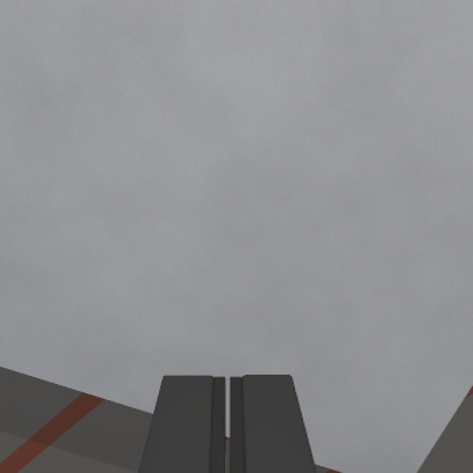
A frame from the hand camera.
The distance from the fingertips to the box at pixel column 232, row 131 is 11.9 centimetres.
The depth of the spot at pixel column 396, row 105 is 21.4 centimetres.
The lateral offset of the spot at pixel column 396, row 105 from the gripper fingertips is 5.8 centimetres to the right.
